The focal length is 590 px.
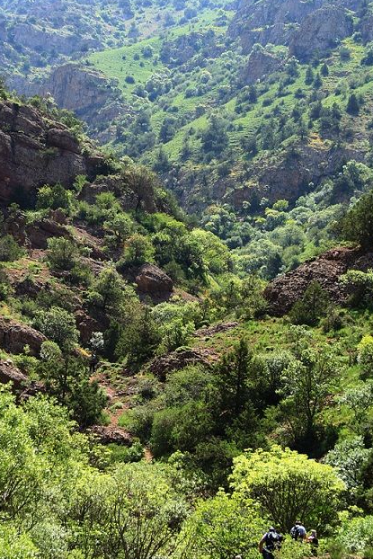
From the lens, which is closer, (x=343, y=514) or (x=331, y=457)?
(x=343, y=514)

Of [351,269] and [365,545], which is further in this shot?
[351,269]

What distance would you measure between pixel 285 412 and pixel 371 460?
7.89 metres

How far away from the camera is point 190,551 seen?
20874mm

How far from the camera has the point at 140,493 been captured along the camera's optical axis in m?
20.9

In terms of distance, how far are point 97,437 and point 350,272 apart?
2230 cm

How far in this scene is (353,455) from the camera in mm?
24796

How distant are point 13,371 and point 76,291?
18.9m

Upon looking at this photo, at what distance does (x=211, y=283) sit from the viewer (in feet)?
250

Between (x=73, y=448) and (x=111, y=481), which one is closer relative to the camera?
(x=111, y=481)

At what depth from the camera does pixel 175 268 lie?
71045 millimetres

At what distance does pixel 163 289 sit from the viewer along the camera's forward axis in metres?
66.6

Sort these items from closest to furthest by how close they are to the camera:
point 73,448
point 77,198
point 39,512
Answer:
point 39,512 → point 73,448 → point 77,198

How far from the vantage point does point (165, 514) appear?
68.4 ft

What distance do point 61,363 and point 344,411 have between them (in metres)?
20.5

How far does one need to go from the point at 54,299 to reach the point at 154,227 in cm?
2511

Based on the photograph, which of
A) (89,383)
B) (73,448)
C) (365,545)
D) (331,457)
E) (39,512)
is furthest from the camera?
(89,383)

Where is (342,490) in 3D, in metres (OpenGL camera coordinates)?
(5.84, -7.87, -21.77)

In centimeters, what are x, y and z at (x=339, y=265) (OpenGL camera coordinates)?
(1245, 111, -4856)

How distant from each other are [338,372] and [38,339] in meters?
25.6

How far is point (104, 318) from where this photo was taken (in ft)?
191

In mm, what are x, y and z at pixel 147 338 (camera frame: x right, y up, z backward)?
(-3329, -5073, -50484)

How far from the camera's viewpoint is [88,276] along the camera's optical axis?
6133 cm
